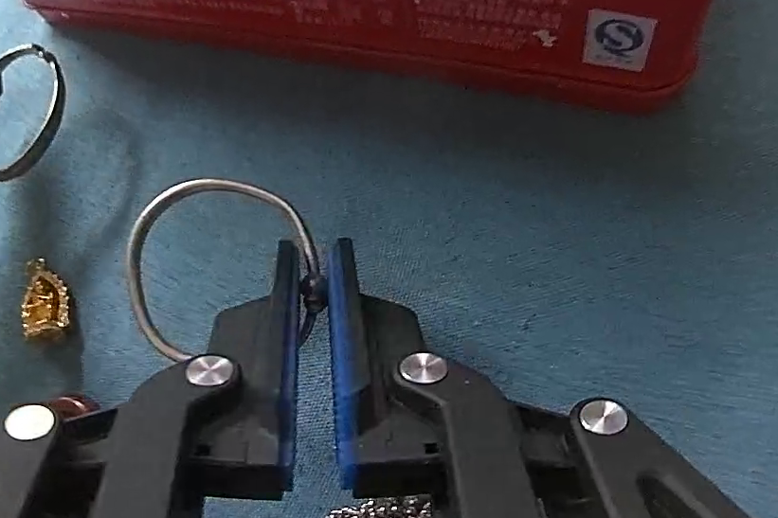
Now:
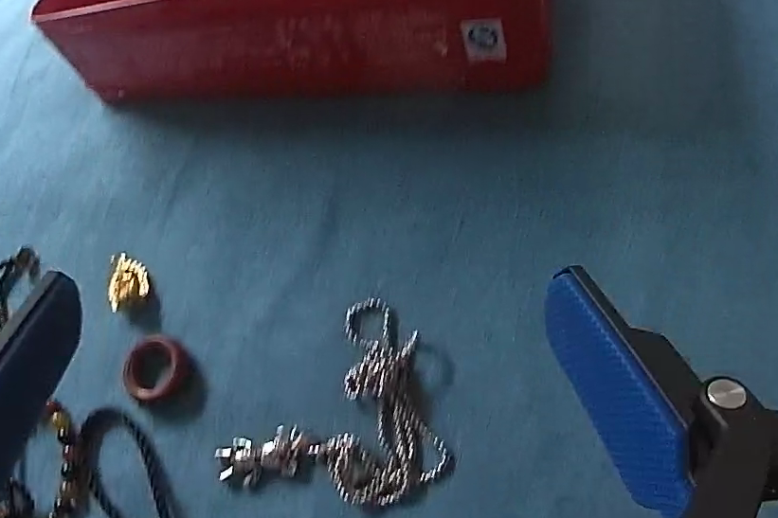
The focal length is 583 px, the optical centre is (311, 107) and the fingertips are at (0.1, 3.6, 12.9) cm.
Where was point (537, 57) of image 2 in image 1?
[685, 74]
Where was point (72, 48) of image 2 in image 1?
out of view
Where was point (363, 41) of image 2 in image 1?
[419, 2]
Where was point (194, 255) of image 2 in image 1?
[133, 282]
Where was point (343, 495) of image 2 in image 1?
out of view
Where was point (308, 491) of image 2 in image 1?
out of view
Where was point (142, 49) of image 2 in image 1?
out of view
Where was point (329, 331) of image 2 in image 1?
[310, 445]
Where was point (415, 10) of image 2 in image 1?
out of view
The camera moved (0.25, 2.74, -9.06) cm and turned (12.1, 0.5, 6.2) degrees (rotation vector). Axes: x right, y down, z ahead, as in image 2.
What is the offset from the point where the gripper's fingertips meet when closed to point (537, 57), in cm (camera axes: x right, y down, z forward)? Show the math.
In image 1: (685, 74)
Lens distortion: too large to triangulate
Depth by eye ≈ 21.2 cm
Right of the camera ≈ 8.7 cm
Down from the camera ≈ -1.9 cm
Offset = (right, down, depth) - fingertips = (8.7, -1.9, 21.2) - (0.1, 3.6, 12.9) = (8.6, -5.5, 8.3) cm
Between the fingers? no
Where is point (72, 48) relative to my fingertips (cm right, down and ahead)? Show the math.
In image 1: out of view, so can't triangulate
Depth by eye ≈ 28.5 cm
Right of the camera ≈ -12.4 cm
Down from the camera ≈ -3.1 cm
Offset = (right, down, depth) - fingertips = (-12.4, -3.1, 28.5) - (0.1, 3.6, 12.9) = (-12.5, -6.7, 15.6) cm
Between the fingers? no
